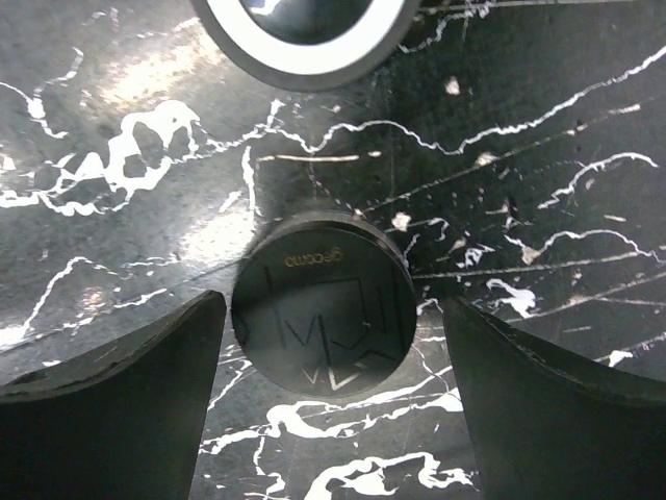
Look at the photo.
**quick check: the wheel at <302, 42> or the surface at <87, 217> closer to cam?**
The wheel at <302, 42>

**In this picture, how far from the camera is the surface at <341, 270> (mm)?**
129 millimetres

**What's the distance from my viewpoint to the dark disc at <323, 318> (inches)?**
5.3 inches

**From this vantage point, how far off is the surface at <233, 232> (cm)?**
15.7 centimetres

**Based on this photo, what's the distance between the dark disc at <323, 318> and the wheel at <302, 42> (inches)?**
3.2 inches

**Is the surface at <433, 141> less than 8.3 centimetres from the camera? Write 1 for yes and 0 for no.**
0

